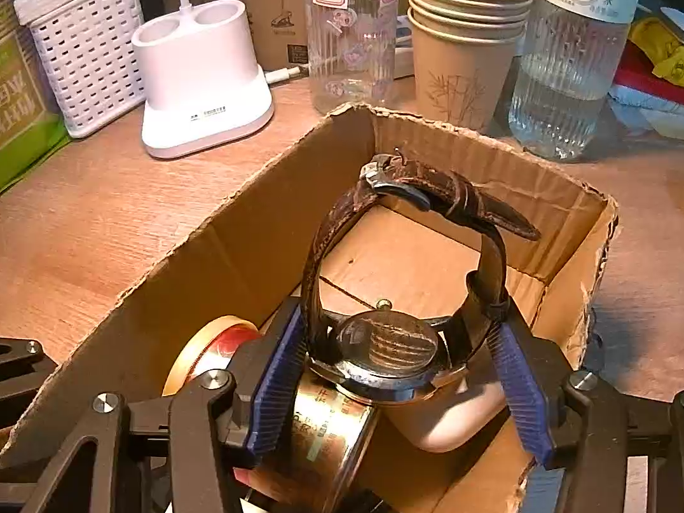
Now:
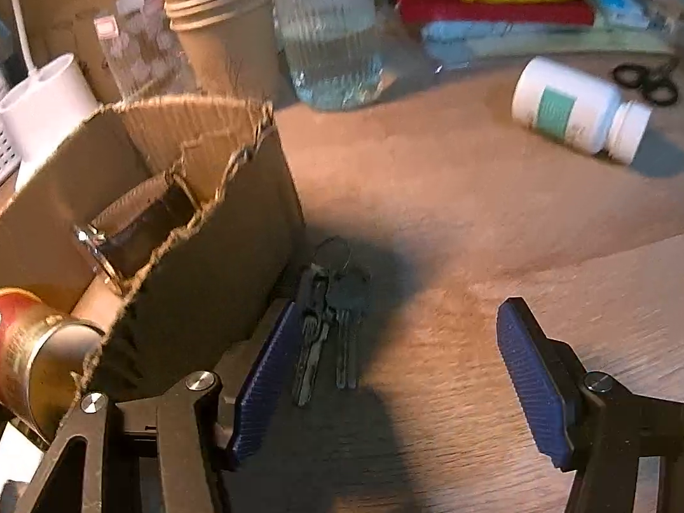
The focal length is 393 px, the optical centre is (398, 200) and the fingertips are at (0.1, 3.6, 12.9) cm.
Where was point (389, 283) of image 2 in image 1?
[616, 349]
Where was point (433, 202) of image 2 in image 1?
[641, 279]
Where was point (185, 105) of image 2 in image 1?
[494, 150]
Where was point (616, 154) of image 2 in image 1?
out of view
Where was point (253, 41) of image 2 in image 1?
[498, 70]
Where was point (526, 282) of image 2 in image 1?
out of view
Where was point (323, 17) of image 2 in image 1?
[573, 74]
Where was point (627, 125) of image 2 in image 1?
out of view
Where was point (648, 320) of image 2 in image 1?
out of view
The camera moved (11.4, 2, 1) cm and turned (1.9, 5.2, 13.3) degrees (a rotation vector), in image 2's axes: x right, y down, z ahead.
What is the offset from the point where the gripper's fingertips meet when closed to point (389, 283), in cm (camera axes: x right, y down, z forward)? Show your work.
Same point in image 1: (616, 349)
Lens distortion: too large to triangulate
Depth ≈ 16.5 cm
Right of the camera = (x − centre x) × depth ÷ focal length = (389 − 398) × 16.5 ÷ 393 = -0.4 cm
Down from the camera = (y − centre y) × depth ÷ focal length = (283 − 200) × 16.5 ÷ 393 = 3.5 cm
From the fingertips = (right, down, depth) − fingertips = (-0.4, 3.5, 16.5) − (0.1, 3.6, 12.9) = (-0.5, -0.1, 3.6) cm
Between the fingers? no
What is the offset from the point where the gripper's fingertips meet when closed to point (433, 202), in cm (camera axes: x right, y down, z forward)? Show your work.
Same point in image 1: (641, 279)
Lens distortion: too large to triangulate
Depth ≈ 19.6 cm
Right of the camera = (x − centre x) × depth ÷ focal length = (433 − 398) × 19.6 ÷ 393 = 1.7 cm
Down from the camera = (y − centre y) × depth ÷ focal length = (202 − 200) × 19.6 ÷ 393 = 0.1 cm
From the fingertips = (right, down, depth) − fingertips = (1.7, 0.1, 19.6) − (0.1, 3.6, 12.9) = (1.6, -3.5, 6.7) cm
Between the fingers? no
